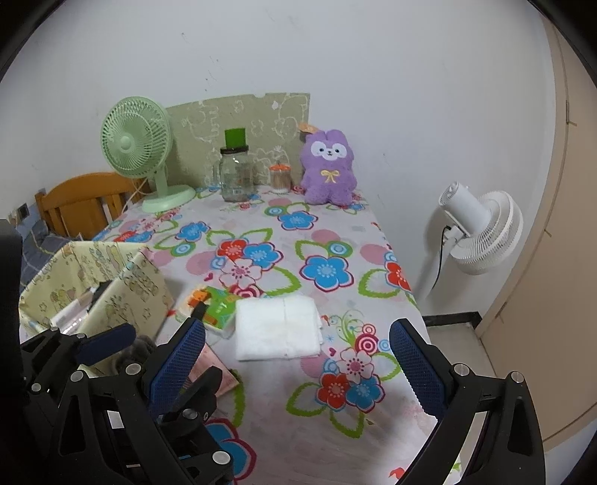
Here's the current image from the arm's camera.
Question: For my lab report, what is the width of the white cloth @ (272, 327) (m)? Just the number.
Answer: 0.089

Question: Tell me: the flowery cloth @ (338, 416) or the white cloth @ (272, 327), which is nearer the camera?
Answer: flowery cloth

